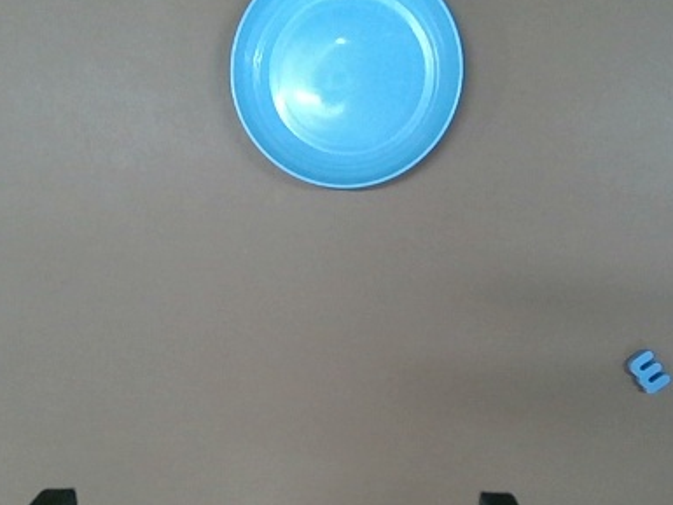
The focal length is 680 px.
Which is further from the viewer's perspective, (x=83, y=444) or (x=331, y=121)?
(x=83, y=444)

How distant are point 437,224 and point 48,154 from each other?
36.6cm

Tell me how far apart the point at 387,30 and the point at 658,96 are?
0.244 m

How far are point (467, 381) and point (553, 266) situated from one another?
132 mm

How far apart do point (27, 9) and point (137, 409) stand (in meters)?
0.385

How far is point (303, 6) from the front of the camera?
0.595 m

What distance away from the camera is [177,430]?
0.645 metres

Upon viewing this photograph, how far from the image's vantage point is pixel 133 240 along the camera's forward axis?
2.066 feet

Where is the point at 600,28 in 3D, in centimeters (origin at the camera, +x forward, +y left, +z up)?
(59.8, -22.9, 19.4)

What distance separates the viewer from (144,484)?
0.652 meters

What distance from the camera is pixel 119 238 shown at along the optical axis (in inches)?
24.81

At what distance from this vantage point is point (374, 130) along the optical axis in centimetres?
60.9

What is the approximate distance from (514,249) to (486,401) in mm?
144

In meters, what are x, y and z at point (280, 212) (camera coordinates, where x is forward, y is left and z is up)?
(0.623, 0.052, 0.036)

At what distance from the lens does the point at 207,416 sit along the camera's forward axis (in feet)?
2.109

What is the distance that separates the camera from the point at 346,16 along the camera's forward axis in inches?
23.56

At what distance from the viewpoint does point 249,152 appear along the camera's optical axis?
0.618 m

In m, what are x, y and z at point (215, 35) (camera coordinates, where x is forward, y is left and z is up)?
(0.610, 0.108, 0.194)

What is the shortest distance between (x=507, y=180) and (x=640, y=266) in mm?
143

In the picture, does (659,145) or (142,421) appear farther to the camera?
(142,421)

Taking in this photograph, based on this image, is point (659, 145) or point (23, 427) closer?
point (659, 145)
